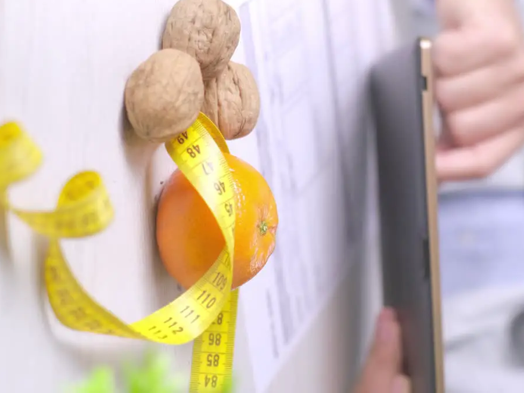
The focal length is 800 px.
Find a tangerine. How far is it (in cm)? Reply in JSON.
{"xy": [203, 231], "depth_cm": 32.6}
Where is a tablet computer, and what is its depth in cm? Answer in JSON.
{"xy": [409, 208], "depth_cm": 54.0}
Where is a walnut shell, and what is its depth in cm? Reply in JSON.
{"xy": [164, 94], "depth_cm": 30.7}
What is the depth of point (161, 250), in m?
0.335
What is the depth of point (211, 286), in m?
0.328
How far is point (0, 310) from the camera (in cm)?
27.8
